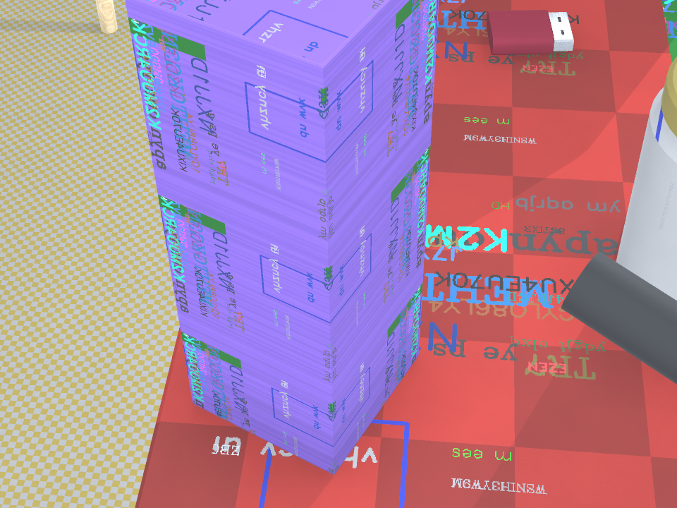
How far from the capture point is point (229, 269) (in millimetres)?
428

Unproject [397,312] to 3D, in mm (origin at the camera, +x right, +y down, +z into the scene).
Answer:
(24, 23, 478)

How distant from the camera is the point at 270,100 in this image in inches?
14.05

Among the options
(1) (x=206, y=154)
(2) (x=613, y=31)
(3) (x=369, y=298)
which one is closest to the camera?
(1) (x=206, y=154)

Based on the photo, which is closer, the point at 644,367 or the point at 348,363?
the point at 348,363

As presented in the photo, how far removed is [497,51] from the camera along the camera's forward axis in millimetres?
674

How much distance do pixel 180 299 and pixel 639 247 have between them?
0.193m

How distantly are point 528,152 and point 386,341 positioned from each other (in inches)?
7.29

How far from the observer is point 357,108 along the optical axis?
367 millimetres

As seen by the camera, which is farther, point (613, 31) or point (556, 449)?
point (613, 31)

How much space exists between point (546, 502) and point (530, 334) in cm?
8.8

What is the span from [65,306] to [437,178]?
106.2 centimetres

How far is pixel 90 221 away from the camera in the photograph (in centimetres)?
169.3

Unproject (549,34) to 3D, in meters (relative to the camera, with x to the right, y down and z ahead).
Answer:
(0.119, -0.124, 0.673)

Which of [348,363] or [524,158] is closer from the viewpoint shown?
[348,363]

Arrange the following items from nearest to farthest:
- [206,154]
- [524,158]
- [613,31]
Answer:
[206,154]
[524,158]
[613,31]

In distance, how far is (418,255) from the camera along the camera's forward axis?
1.556ft

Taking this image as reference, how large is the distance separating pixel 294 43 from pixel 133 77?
162.6 cm

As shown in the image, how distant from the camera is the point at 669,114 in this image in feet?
1.498

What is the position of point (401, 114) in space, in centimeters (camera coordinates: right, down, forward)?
(2.1, -4.7, 40.2)

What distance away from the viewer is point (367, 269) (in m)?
0.428

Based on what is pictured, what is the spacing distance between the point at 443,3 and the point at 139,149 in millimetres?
1143

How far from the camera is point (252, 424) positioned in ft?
1.620
